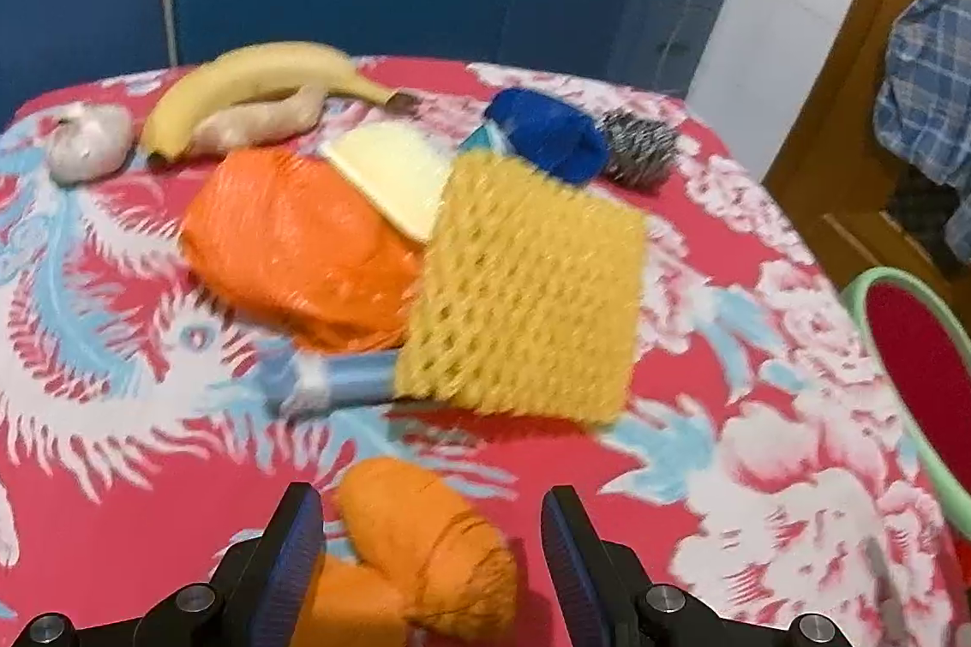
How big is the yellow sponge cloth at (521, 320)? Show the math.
Actual span ~ 7.5 cm
Endpoints: (505, 412), (548, 177)
Span in the image = sqrt((548 - 505)**2 + (412 - 177)**2) = 239 px
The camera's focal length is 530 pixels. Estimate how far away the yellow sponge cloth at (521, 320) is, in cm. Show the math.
Distance from the camera = focal length * actual span / span in the image = 530 * 7.5 / 239 = 16.6 cm
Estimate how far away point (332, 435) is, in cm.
16.9
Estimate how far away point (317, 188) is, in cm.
19.7
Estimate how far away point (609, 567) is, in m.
0.085
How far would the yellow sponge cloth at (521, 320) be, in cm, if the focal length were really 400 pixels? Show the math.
Distance from the camera = focal length * actual span / span in the image = 400 * 7.5 / 239 = 12.6 cm
